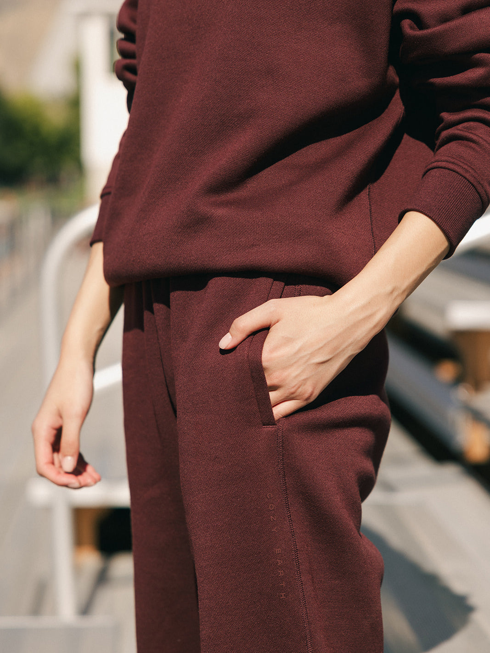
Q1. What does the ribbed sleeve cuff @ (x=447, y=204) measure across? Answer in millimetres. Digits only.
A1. 83

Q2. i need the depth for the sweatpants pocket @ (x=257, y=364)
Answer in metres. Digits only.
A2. 0.954

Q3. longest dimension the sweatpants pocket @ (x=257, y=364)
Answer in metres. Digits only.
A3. 0.145

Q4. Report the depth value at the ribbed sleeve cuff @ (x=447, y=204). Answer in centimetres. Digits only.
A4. 96.7

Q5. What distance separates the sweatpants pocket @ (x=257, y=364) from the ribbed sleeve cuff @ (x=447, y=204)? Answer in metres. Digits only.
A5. 0.249

